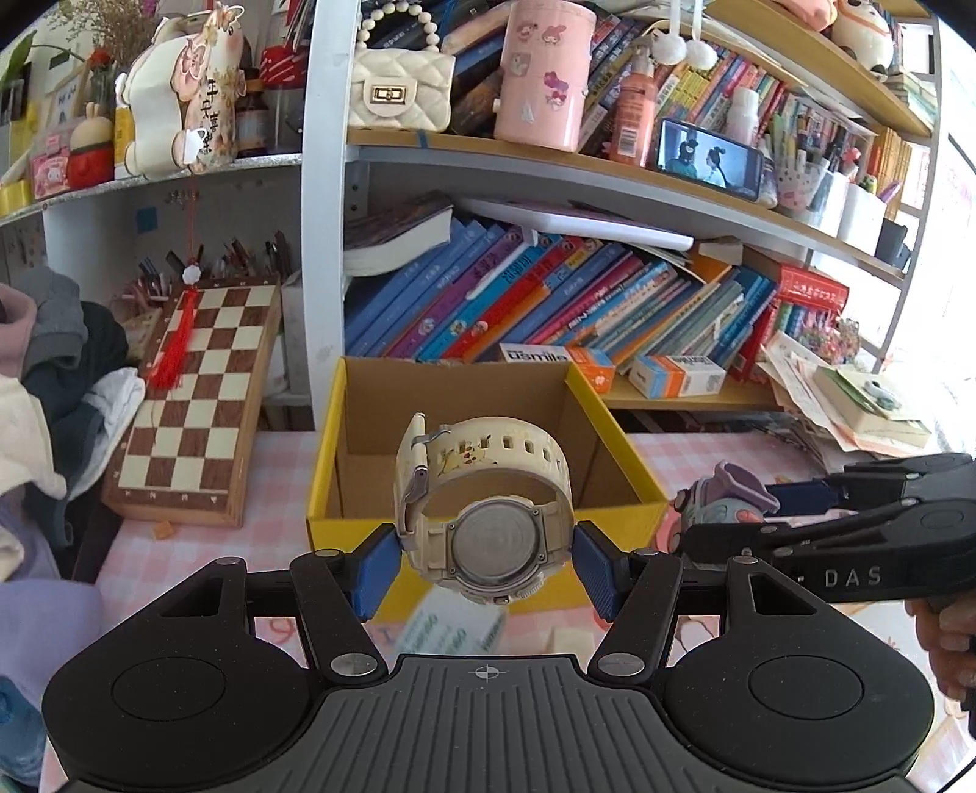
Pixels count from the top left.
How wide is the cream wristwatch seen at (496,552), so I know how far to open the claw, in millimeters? Around 52mm.
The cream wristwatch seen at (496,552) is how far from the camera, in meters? Around 0.132m.
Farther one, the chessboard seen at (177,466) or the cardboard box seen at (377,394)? The cardboard box.
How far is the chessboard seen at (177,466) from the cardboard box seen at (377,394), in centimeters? Around 20.9cm.
